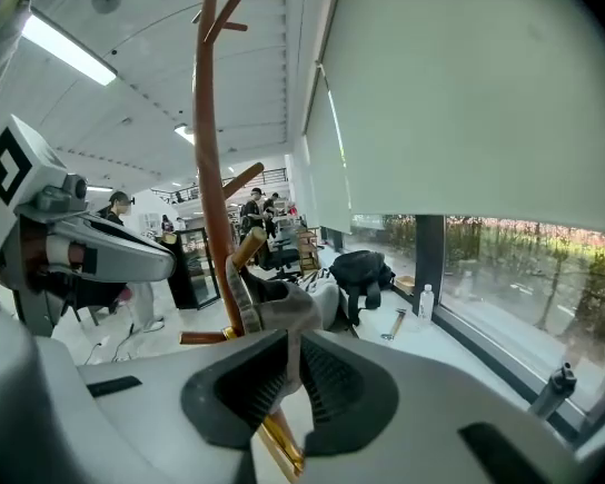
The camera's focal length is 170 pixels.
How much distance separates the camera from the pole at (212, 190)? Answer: The estimated depth of the pole at (212, 190) from the camera is 20.5 centimetres.
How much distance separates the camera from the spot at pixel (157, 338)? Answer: The estimated depth of the spot at pixel (157, 338) from the camera is 133.7 centimetres.
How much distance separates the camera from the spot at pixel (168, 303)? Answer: The estimated depth of the spot at pixel (168, 303) from the camera is 220.1 centimetres.
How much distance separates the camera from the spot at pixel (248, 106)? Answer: The estimated depth of the spot at pixel (248, 106) from the camera is 231.9 centimetres.
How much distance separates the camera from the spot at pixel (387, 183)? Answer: The estimated depth of the spot at pixel (387, 183) from the camera is 87.3 centimetres.
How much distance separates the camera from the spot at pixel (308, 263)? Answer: The estimated depth of the spot at pixel (308, 263) from the camera is 296.5 centimetres.
